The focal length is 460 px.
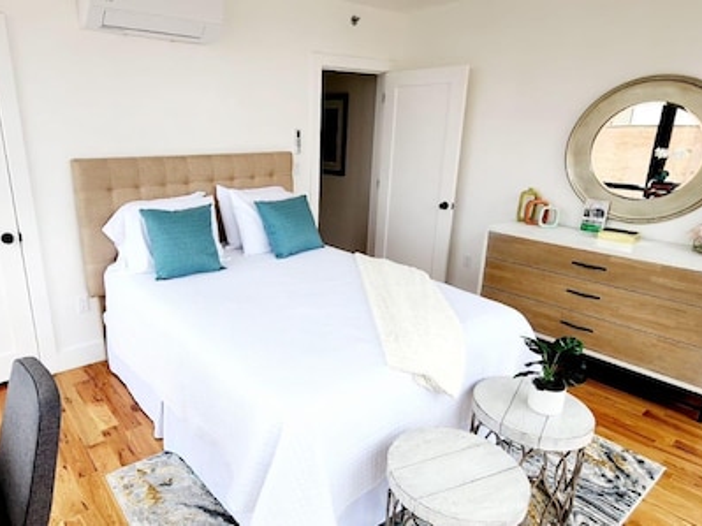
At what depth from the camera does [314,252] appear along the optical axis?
3.03 m

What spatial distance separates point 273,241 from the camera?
2896mm

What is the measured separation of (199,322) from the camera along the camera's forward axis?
187 centimetres

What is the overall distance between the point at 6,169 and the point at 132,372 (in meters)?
1.29

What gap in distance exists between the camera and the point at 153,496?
1.83m

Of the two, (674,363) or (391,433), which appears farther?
(674,363)

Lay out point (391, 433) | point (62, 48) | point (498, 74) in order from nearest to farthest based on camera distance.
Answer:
point (391, 433) → point (62, 48) → point (498, 74)

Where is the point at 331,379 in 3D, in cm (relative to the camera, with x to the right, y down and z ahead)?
(-7, 38, 154)

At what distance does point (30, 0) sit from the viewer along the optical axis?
85.5 inches

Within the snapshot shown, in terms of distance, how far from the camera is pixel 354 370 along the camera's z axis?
1.60 m

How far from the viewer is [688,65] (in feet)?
9.82

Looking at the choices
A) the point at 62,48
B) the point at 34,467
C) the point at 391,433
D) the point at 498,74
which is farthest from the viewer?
the point at 498,74

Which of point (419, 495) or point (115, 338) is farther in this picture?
point (115, 338)

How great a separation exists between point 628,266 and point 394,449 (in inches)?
80.3

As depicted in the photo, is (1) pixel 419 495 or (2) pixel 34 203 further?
(2) pixel 34 203

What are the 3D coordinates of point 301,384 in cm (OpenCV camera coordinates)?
(-17, 39, 149)

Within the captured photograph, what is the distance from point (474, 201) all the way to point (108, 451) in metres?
3.22

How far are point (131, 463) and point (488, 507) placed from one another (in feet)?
5.07

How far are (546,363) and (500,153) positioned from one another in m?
2.39

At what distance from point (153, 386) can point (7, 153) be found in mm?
1487

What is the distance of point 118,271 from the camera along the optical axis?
2.52m

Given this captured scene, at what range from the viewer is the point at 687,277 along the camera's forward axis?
2.73 meters

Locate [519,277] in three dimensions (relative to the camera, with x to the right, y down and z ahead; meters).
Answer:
(1.09, 0.10, 3.34)
